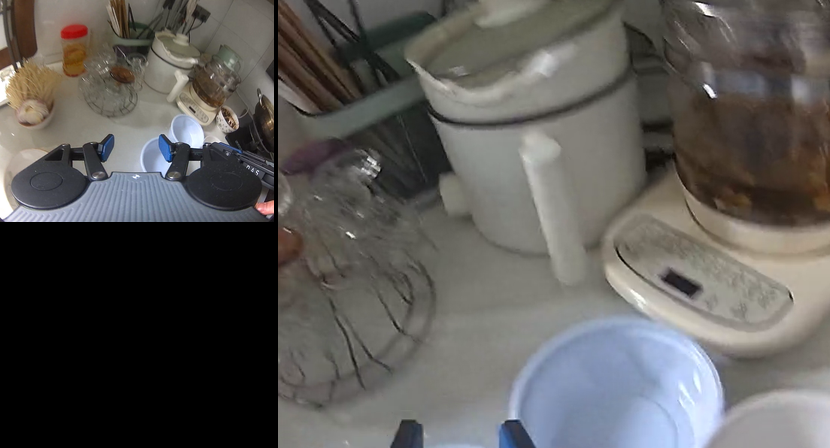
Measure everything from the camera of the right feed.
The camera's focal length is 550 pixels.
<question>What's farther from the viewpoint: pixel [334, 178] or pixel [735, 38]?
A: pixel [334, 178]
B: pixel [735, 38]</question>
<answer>A: pixel [334, 178]</answer>
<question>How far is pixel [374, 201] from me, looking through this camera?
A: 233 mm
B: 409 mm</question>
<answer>B: 409 mm</answer>
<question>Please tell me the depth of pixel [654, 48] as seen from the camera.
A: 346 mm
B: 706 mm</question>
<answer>B: 706 mm</answer>
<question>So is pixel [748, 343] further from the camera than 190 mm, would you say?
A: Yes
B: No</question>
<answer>A: Yes</answer>
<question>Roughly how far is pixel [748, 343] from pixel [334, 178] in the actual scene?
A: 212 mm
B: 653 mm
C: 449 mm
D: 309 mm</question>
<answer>D: 309 mm</answer>
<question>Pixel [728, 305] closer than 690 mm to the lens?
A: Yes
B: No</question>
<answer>A: Yes</answer>
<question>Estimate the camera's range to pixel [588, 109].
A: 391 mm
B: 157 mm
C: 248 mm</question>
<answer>A: 391 mm</answer>
